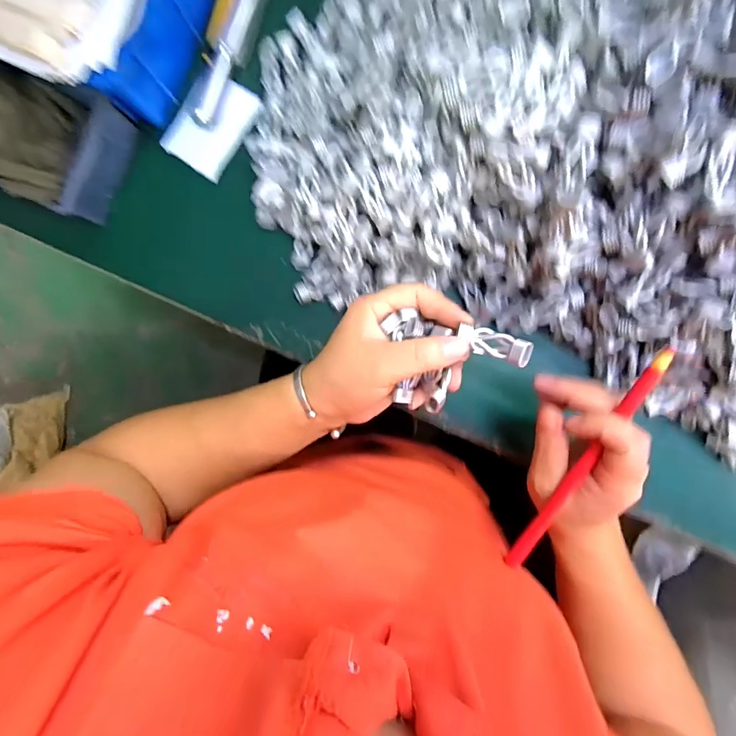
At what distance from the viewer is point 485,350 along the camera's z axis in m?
0.258

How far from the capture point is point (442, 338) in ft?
0.828

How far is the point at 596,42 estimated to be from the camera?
8.64 inches

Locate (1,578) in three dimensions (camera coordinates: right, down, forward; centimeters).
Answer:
(-13.3, 7.6, 15.2)

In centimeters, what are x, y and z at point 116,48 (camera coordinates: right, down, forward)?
(-16.3, -20.7, 27.2)

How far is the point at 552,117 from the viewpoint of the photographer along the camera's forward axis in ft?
0.759

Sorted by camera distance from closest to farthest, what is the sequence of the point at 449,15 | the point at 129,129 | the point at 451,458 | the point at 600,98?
the point at 600,98 → the point at 449,15 → the point at 129,129 → the point at 451,458

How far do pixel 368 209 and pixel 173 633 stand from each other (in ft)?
0.870

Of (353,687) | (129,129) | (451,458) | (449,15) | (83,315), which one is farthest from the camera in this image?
(83,315)

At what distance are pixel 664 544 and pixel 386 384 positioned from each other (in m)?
0.474

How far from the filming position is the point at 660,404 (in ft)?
1.065

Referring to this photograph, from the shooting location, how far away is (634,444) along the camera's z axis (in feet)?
0.766

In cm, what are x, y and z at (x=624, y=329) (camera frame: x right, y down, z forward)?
(17.6, -2.6, 28.9)

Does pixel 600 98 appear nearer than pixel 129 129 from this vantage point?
Yes

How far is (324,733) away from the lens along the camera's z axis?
148 mm

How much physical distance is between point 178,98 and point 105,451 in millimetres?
293

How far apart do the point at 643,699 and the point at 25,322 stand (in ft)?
4.830

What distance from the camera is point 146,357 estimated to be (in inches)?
48.28

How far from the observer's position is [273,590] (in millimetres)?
195

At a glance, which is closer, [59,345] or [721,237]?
[721,237]

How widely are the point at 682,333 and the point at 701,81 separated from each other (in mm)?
143

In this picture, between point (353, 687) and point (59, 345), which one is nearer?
point (353, 687)

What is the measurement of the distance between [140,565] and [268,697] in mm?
81
